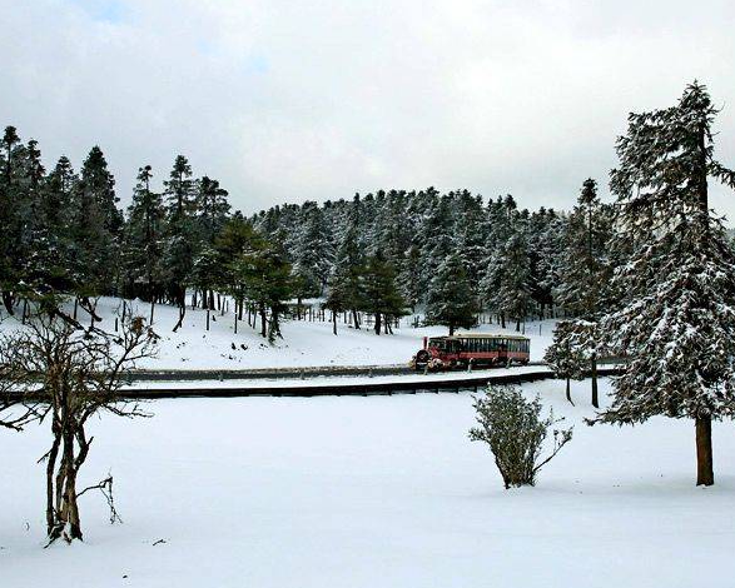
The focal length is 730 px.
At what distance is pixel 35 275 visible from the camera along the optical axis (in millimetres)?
64557

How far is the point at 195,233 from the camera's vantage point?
265ft

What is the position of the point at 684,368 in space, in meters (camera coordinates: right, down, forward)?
(9.01, 2.14, 19.88)

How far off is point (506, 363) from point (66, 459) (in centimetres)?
5086

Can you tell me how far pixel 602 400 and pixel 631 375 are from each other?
3045cm

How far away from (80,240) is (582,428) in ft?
169

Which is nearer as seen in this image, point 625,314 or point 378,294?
point 625,314

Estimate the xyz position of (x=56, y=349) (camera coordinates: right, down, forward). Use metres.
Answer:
(-5.67, 1.00, 14.29)

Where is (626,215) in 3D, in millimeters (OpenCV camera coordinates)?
(8100, -2436, 21833)

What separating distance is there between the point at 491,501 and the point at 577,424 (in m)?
26.2

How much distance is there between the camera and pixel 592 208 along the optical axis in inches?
1956

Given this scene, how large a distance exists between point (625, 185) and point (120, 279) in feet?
215

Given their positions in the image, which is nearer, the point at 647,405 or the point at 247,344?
the point at 647,405

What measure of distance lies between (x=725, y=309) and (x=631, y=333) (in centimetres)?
278

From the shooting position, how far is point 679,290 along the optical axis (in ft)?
67.1

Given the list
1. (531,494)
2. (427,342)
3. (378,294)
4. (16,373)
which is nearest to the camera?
(16,373)

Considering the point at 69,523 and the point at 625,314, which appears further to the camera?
the point at 625,314

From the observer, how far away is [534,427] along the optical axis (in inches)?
806

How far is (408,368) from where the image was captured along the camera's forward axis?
5369cm

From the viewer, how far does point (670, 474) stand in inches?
991

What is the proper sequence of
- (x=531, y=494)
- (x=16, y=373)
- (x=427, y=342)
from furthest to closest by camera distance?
(x=427, y=342) > (x=531, y=494) > (x=16, y=373)

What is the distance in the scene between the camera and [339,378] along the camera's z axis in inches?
1924

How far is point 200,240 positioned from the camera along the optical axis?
80.6 meters
